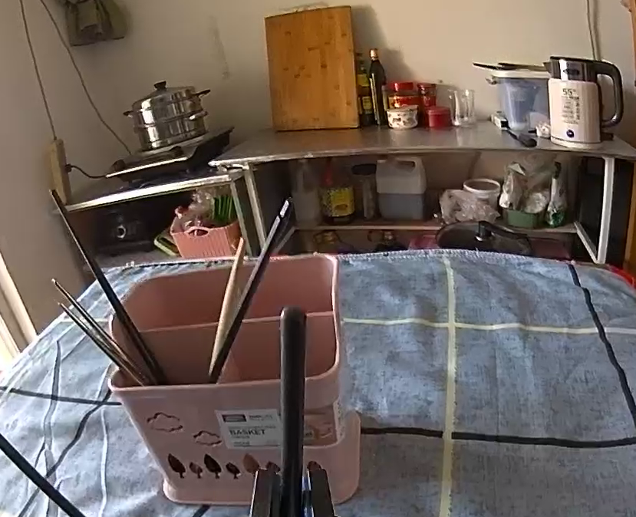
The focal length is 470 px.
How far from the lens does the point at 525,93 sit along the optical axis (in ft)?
4.100

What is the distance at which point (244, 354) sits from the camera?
0.296m

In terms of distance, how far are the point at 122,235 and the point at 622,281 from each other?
1.562 metres

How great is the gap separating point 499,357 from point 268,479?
34.7 centimetres

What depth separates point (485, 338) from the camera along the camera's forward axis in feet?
1.415

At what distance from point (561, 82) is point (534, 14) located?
48.8cm

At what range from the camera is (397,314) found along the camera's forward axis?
1.615 feet

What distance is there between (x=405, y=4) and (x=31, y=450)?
1597mm

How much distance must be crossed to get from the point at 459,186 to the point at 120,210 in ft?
3.963

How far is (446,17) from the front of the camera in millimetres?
1406

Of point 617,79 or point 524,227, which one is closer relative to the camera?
point 617,79

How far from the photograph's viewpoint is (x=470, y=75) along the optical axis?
1.467 metres

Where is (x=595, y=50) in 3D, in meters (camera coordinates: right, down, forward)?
(0.932, -0.766, 1.299)

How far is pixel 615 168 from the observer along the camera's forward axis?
1078mm

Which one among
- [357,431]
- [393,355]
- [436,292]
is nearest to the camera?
[357,431]

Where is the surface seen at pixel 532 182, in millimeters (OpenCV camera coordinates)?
(700, -277, 1436)

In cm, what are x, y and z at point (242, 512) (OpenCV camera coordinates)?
(-5.1, 17.1, 28.5)

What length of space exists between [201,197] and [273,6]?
2.473ft

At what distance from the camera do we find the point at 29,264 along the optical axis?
139.7 centimetres

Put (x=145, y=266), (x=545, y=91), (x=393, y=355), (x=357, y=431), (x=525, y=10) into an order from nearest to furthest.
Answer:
(x=357, y=431), (x=393, y=355), (x=145, y=266), (x=545, y=91), (x=525, y=10)

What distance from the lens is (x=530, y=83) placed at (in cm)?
122.5

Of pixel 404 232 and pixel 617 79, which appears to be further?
pixel 404 232
